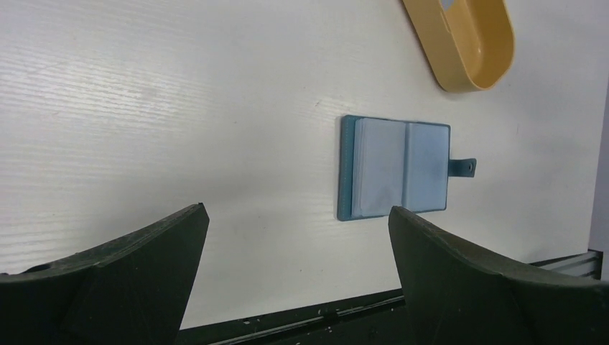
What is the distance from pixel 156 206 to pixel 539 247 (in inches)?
23.20

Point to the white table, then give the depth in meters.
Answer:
(179, 108), 0.231 meters

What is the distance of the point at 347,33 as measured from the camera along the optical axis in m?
0.30

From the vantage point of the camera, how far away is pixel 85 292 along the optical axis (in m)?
0.07

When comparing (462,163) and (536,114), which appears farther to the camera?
(536,114)

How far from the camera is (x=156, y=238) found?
10.0 cm

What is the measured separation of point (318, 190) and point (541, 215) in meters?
0.44

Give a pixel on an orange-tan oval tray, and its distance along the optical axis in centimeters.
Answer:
[470,54], 38.6 centimeters

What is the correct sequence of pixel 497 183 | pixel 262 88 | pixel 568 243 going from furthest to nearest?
1. pixel 568 243
2. pixel 497 183
3. pixel 262 88

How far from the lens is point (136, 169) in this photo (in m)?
0.22

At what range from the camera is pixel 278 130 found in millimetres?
271

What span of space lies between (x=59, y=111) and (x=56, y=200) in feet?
0.19

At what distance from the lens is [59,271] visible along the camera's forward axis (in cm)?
7.0

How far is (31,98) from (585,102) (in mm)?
775

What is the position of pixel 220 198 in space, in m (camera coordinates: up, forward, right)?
(-0.018, 0.251, -0.071)

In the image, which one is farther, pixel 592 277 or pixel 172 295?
pixel 592 277

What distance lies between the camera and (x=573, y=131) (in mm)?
548

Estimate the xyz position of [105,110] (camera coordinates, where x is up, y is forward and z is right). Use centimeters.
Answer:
(4.4, 20.8, -13.7)

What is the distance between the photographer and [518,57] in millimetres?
444
